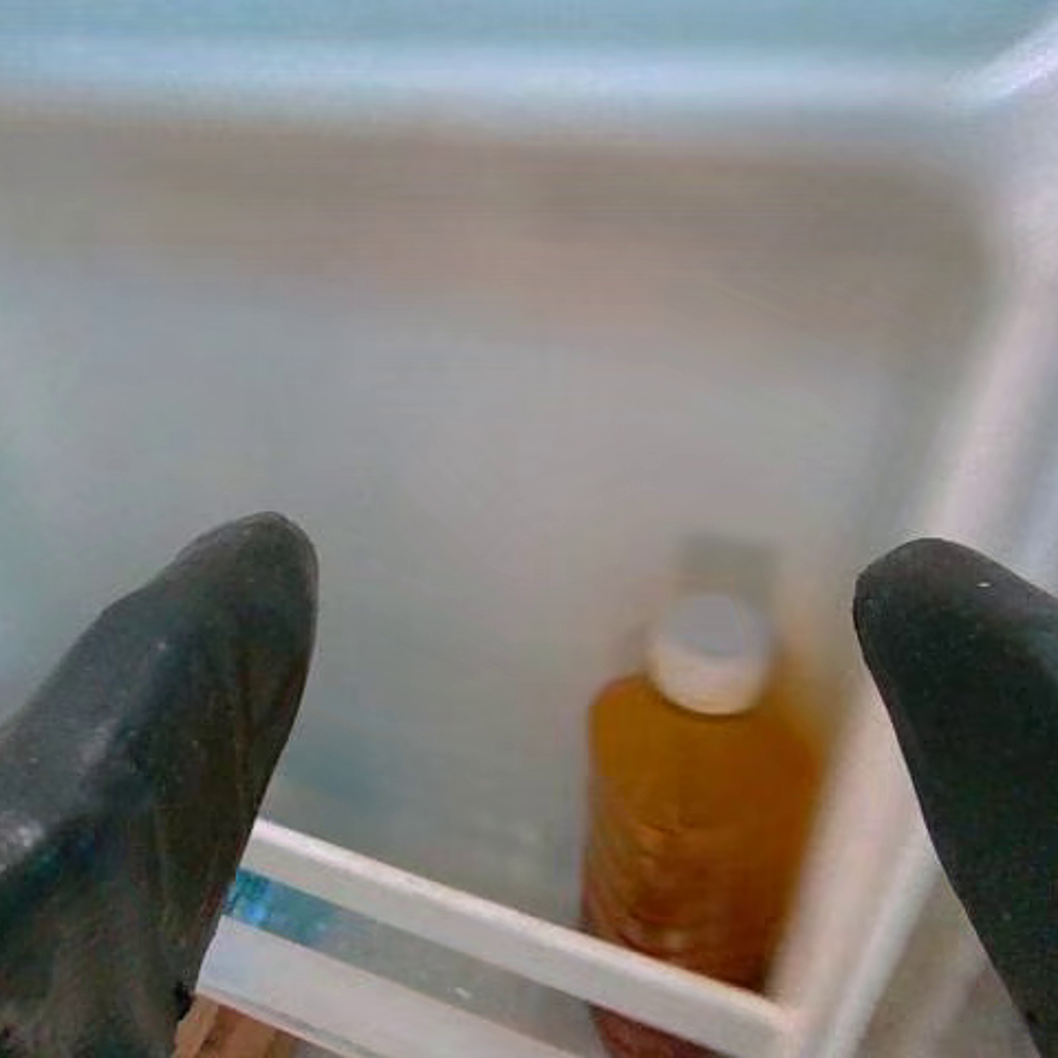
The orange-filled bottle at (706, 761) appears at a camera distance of 23 cm.
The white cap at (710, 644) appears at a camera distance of 23 cm.
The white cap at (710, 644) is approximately 3 cm in width.
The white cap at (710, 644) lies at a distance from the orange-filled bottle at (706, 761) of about 3 cm.
